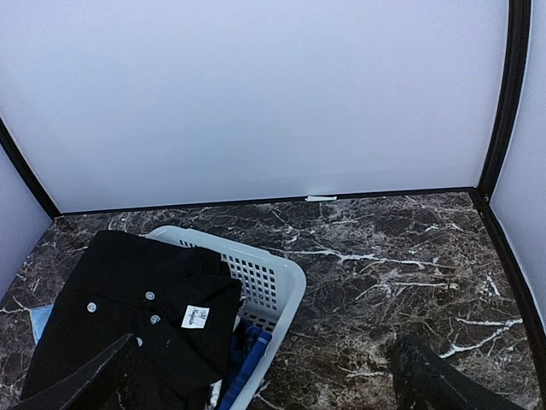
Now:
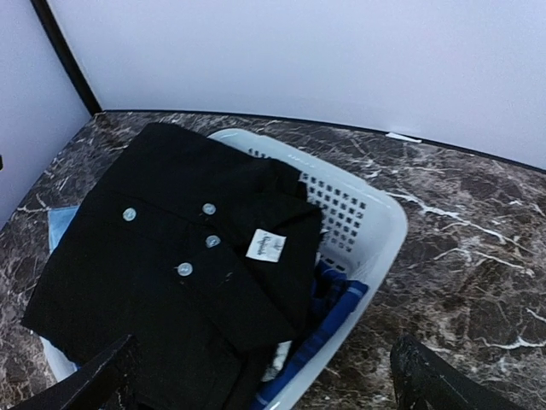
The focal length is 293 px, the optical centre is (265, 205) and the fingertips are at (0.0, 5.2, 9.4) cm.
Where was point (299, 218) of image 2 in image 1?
[220, 291]
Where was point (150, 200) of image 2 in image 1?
[105, 294]
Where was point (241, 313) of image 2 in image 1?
[179, 368]
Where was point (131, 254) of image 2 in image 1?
[98, 337]
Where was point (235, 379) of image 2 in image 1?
out of view
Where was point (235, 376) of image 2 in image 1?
out of view
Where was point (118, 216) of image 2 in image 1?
[84, 309]
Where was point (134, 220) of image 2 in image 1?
[96, 311]
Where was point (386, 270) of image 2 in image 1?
[291, 320]
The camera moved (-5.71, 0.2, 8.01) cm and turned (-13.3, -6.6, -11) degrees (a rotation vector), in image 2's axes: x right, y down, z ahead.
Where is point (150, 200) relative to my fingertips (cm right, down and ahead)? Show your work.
Match in image 1: (105, 294)
Lens distortion: too large to triangulate
Depth ≈ 25.5 cm
Right of the camera ≈ -10.5 cm
Down from the camera ≈ -0.5 cm
Offset = (right, down, depth) − fingertips = (-10.5, -0.5, 25.5) − (0.0, 5.2, 9.4) = (-10.5, -5.7, 16.1) cm
Between the fingers? no
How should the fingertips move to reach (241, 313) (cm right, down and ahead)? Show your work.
Match in image 1: (179, 368)
Lens distortion: too large to triangulate
Depth ≈ 19.6 cm
Right of the camera ≈ -1.7 cm
Down from the camera ≈ 7.6 cm
Offset = (right, down, depth) − fingertips = (-1.7, 7.6, 19.6) − (0.0, 5.2, 9.4) = (-1.7, 2.4, 10.2) cm
Between the fingers? no
